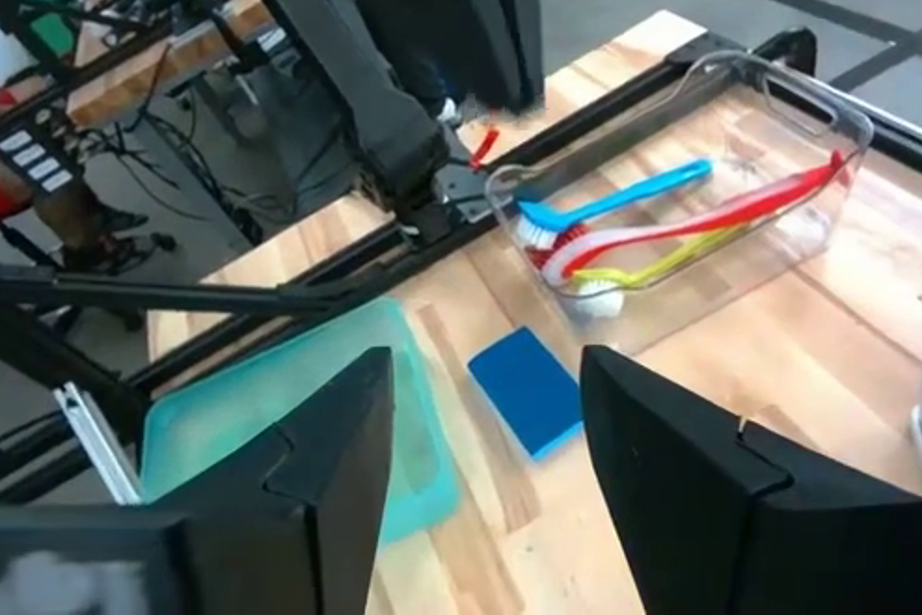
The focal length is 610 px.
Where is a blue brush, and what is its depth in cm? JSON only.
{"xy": [546, 222], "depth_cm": 53.3}
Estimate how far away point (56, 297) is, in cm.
49.9
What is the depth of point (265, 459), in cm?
6.6
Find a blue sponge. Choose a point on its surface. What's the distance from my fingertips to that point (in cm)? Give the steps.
Where the fingertips would meet: pixel (500, 377), depth ≈ 10.9 cm
Blue sponge: pixel (522, 375), depth ≈ 49.7 cm
Forward = object depth − fingertip depth = 49.7 − 10.9 = 38.8 cm
Right of the fingertips ≈ 5.6 cm
Down from the fingertips ≈ 6.5 cm
Distance = √(forward² + right² + down²) = √(38.8² + 5.6² + 6.5²) = 39.7 cm
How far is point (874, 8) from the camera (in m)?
1.852
